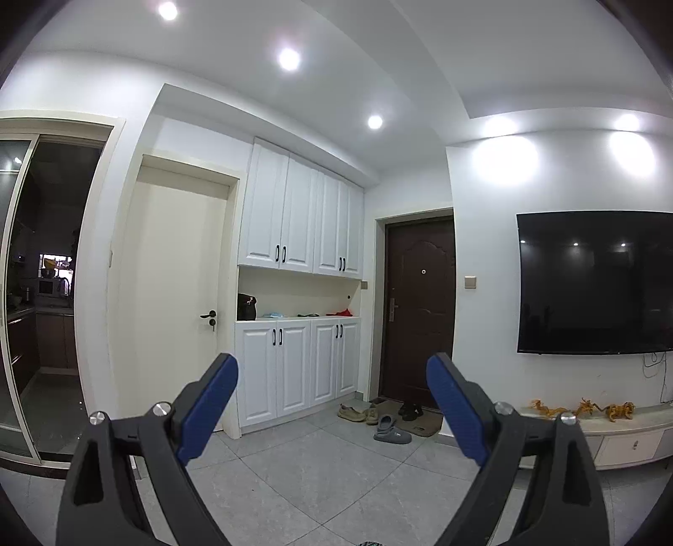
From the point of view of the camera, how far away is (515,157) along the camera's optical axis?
1.361 m

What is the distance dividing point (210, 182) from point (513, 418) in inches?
80.04

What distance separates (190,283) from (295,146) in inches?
54.78

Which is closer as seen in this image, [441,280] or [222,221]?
[222,221]

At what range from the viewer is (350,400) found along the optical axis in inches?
98.65

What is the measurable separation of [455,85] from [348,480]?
258.7 centimetres

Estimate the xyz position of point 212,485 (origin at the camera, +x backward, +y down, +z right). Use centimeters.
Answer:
(-102.1, 116.3, -69.1)

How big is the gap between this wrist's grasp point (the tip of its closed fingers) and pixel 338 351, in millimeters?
2422

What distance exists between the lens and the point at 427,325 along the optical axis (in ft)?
7.975

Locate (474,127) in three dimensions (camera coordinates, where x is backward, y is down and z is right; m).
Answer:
(-1.431, -1.148, 1.040)

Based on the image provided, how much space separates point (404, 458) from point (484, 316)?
3.717 feet

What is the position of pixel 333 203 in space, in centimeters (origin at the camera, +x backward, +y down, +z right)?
(-242.3, -78.0, 0.8)

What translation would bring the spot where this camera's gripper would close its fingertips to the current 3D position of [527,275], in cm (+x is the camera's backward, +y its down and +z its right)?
(-113.7, -8.4, 120.4)

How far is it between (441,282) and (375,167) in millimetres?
1410

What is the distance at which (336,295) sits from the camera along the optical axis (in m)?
2.711

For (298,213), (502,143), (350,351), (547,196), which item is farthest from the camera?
(350,351)

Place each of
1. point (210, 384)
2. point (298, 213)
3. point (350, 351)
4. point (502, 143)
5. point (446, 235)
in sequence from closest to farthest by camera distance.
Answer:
1. point (210, 384)
2. point (502, 143)
3. point (298, 213)
4. point (446, 235)
5. point (350, 351)

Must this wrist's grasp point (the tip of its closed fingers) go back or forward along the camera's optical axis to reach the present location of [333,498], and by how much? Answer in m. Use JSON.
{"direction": "forward", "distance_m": 0.936}

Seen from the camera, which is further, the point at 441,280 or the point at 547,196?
the point at 441,280

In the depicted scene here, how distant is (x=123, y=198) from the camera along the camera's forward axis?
110.9 centimetres

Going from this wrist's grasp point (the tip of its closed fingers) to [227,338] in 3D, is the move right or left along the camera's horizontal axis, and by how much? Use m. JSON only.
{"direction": "left", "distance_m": 0.724}

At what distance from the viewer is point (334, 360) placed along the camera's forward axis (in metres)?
2.423

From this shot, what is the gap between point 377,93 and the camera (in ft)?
4.735

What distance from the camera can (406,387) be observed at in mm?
2501

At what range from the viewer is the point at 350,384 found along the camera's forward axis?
2.611 meters

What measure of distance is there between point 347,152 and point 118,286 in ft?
7.283
